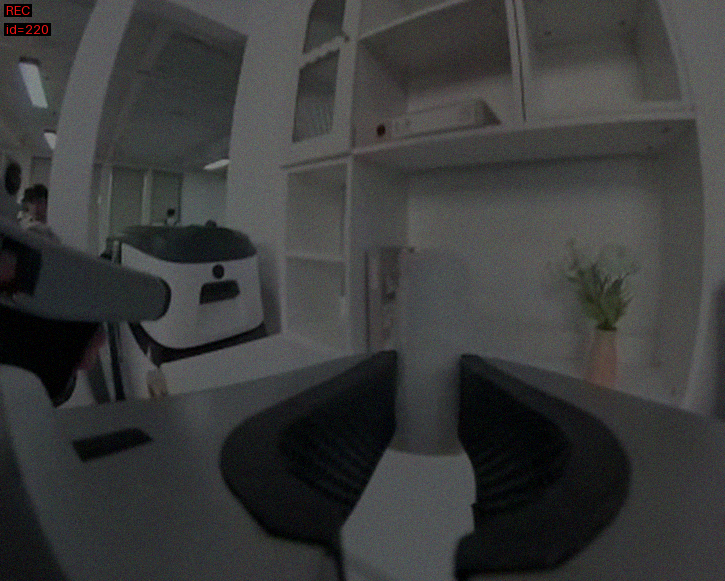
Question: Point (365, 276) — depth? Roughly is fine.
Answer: 29 in

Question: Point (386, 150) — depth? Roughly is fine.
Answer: 23 in

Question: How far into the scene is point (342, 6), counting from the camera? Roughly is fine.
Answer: 24 in

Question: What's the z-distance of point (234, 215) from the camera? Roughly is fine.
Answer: 64 in

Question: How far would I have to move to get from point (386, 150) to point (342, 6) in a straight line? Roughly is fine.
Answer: 21 in

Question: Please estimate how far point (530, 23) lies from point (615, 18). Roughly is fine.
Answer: 8 in

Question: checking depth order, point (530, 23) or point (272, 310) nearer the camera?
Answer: point (530, 23)

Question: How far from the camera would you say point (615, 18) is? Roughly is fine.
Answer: 11 in

